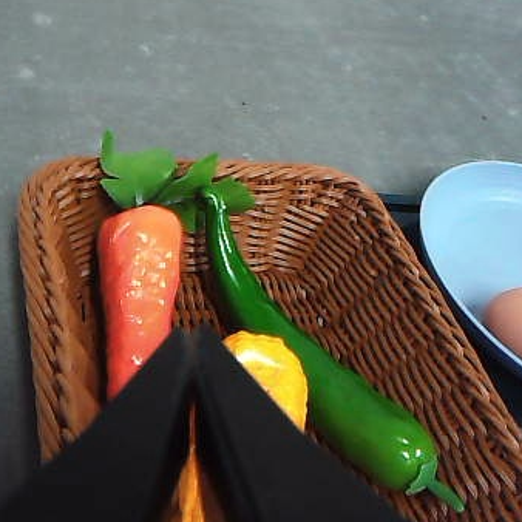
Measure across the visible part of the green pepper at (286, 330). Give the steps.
True span ≈ 14.7 cm
Edge pixels: (206, 238), (422, 488)
Apparent span = sqrt((422 - 206)^2 + (488 - 238)^2) = 330 px
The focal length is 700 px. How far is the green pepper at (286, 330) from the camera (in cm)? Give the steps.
Depth = focal length * true span / apparent span = 700 * 14.7 / 330 = 31.2 cm
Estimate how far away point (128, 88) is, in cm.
51.8
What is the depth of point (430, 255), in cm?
44.3
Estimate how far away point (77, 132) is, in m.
0.467
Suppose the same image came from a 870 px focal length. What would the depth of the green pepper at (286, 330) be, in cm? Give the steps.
Depth = focal length * true span / apparent span = 870 * 14.7 / 330 = 38.8 cm
